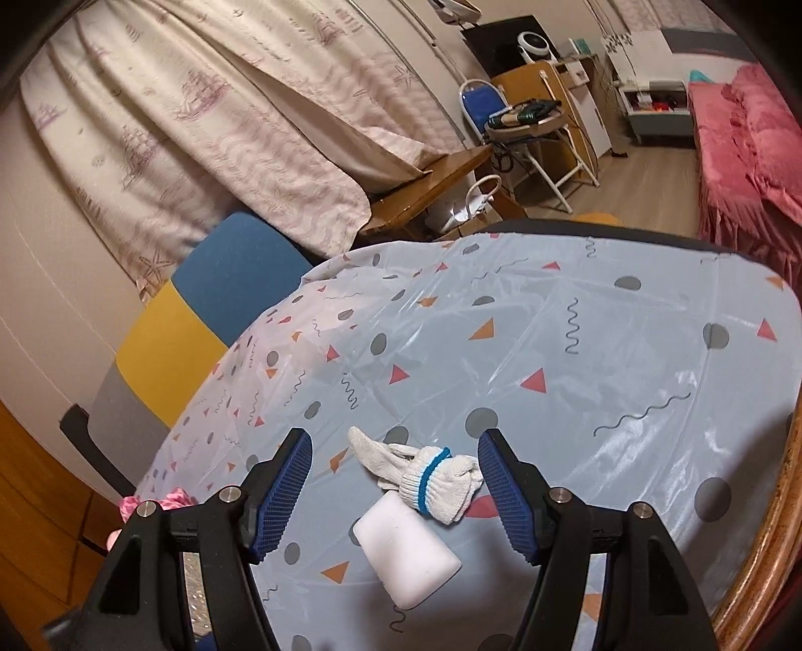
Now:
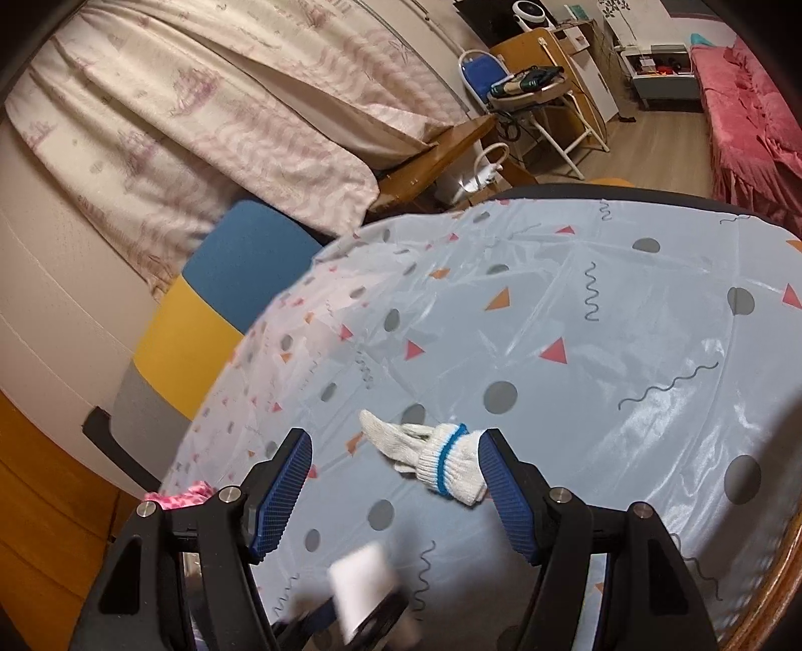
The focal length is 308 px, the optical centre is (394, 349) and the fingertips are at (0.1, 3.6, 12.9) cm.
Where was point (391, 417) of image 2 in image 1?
[376, 437]
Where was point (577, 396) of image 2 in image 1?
[554, 423]
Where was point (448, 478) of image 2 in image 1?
[428, 498]
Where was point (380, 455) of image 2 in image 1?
[365, 472]
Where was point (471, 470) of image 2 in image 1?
[451, 491]
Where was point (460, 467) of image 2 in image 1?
[441, 489]
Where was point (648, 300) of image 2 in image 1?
[626, 335]
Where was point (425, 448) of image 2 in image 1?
[409, 468]
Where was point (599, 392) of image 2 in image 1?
[575, 419]
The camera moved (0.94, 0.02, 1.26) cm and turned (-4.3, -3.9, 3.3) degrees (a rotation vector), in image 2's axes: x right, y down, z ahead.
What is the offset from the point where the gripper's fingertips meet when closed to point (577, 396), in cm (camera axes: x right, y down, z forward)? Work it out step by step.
Match in image 1: (554, 423)
Lens distortion: too large to triangulate
Estimated depth ≈ 19.9 cm
Right of the camera ≈ 13.7 cm
Down from the camera ≈ 3.5 cm
From the fingertips = (right, down, depth) − fingertips = (13.7, 3.5, 19.9) − (0.1, 3.6, 12.9) = (13.6, -0.1, 7.0) cm
Would the fingertips close on that exact spot? no
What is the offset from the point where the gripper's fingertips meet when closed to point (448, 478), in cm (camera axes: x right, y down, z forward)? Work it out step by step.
Match in image 1: (428, 498)
Lens distortion: too large to triangulate
Estimated depth ≈ 19.9 cm
Right of the camera ≈ 3.8 cm
Down from the camera ≈ 9.0 cm
From the fingertips = (right, down, depth) − fingertips = (3.8, 9.0, 19.9) − (0.1, 3.6, 12.9) = (3.7, 5.4, 7.0) cm
Would the fingertips close on that exact spot? no
